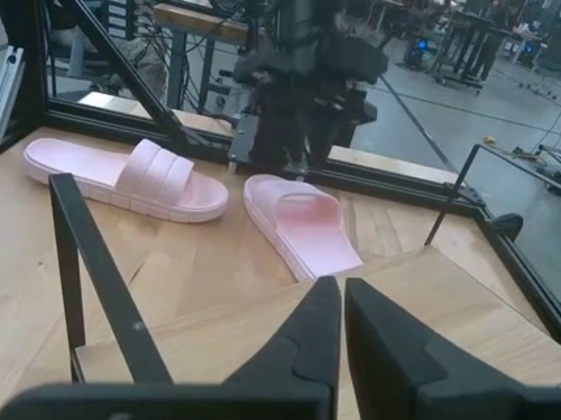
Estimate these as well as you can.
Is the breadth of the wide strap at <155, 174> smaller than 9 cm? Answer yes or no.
Yes.
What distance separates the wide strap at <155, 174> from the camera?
48.4 cm.
